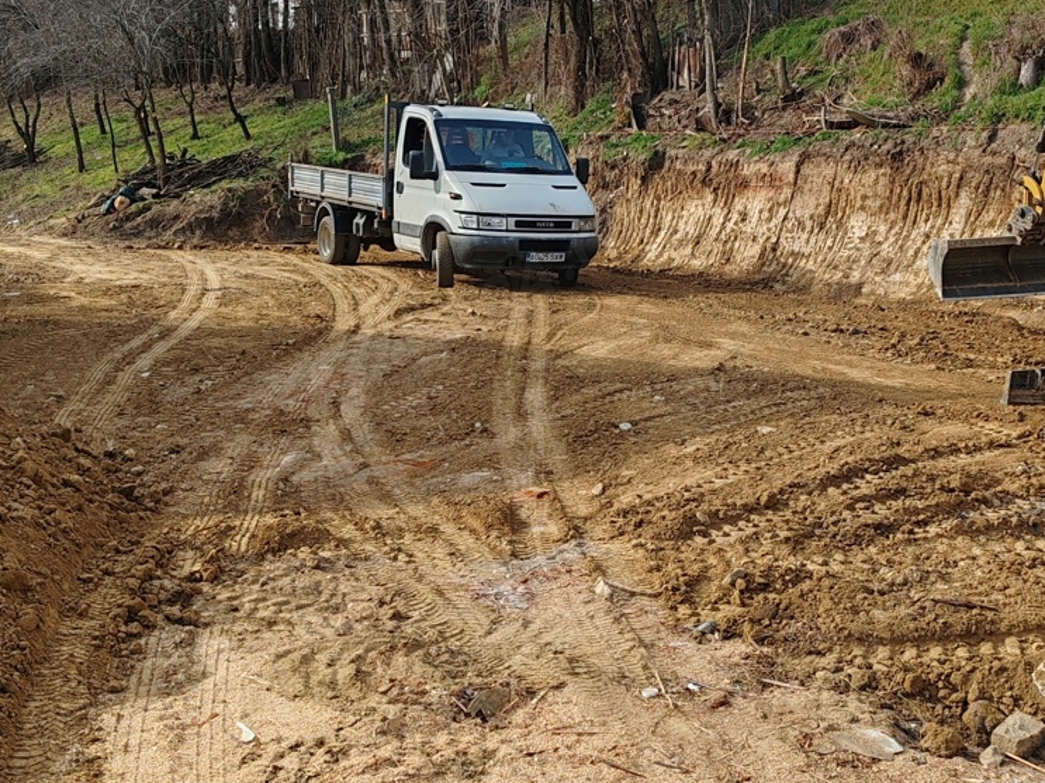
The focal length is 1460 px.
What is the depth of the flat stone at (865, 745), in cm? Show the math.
Opposite edges: (828, 733), (902, 751)
Real span ≈ 20.7 cm
Apparent span = √((902 − 828)² + (751 − 733)²) = 76 px
Depth = focal length × real span / apparent span = 1460 × 20.7 / 76 = 397.7 cm
